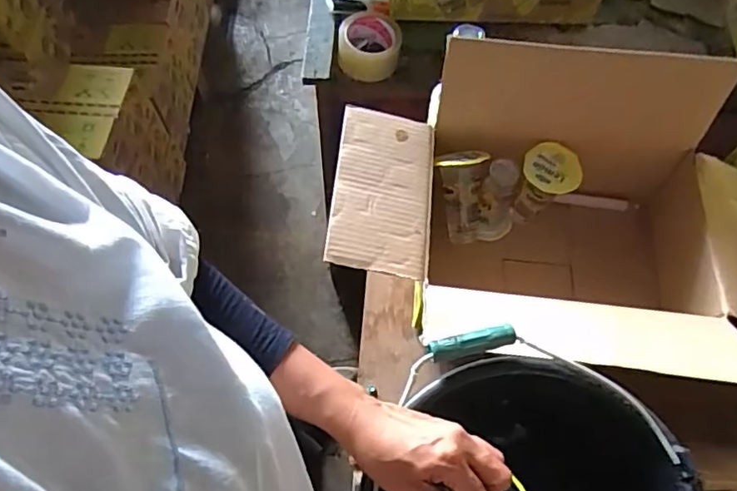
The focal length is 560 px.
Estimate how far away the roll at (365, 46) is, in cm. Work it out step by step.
Edges: (369, 10), (370, 83)
True size ≈ 11.8 cm
Size in pixels = √((370 - 369)² + (83 - 10)²) = 73 px
Depth = focal length · true size / size in pixels = 560 · 11.8 / 73 = 90.5 cm
